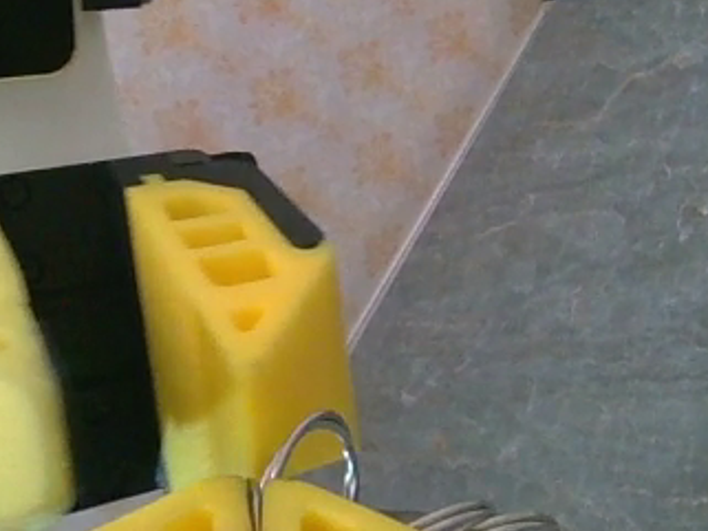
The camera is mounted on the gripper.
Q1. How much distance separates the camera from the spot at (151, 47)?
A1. That's 746 mm.

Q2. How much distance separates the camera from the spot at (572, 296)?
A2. That's 591 mm.

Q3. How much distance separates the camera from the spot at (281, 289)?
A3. That's 120 mm.

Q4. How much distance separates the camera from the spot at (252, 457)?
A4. That's 110 mm.

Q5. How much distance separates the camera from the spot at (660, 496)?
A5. That's 470 mm.

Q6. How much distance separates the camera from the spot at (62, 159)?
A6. That's 166 mm.

